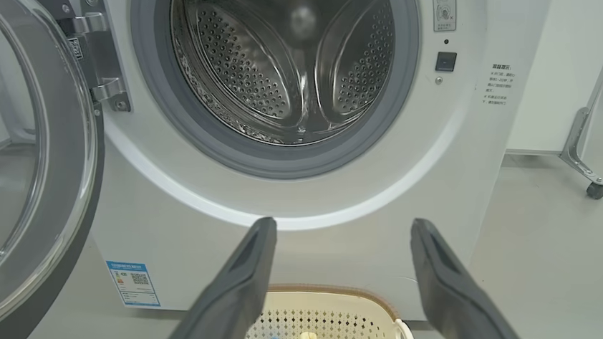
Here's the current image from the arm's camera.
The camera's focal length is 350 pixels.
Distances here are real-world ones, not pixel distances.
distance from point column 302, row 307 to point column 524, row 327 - 0.42 meters.
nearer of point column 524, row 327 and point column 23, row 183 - Point column 23, row 183.
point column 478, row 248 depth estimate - 0.80 meters.
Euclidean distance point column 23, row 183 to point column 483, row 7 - 0.48 meters.
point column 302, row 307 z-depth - 0.54 meters.
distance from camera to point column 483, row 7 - 0.35 meters.
